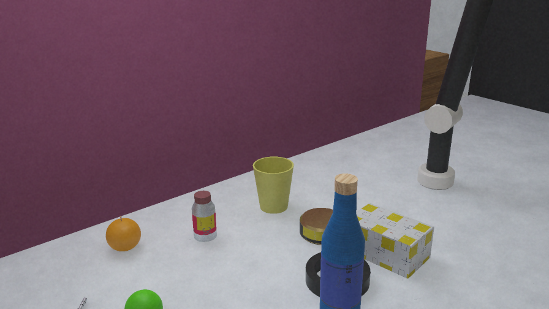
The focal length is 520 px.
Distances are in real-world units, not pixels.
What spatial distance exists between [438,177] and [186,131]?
63.6 centimetres

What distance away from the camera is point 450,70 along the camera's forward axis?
105.1cm

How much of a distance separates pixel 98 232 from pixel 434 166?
71.7 cm

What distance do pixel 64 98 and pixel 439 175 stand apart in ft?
2.73

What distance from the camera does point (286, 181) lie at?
1.03 metres

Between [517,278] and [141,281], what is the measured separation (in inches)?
24.48

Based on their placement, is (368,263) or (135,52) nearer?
(368,263)

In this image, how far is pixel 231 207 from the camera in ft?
3.55

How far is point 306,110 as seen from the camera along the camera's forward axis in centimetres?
160.6

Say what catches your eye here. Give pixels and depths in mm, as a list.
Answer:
- box [394, 240]: 850 mm
- bottle [342, 250]: 692 mm
- cup [273, 183]: 1018 mm

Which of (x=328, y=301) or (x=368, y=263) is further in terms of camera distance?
(x=368, y=263)

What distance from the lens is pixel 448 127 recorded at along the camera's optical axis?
108.1 centimetres

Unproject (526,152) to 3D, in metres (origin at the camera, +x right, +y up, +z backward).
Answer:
(0.643, 0.004, -1.325)

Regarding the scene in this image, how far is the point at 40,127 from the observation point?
1111 mm

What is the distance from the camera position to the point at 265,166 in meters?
1.08

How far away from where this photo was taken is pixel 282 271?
0.88 meters

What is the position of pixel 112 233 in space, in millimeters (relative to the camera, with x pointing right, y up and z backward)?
(-285, -138, -911)

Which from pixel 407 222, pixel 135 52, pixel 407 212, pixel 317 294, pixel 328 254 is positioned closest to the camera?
pixel 328 254
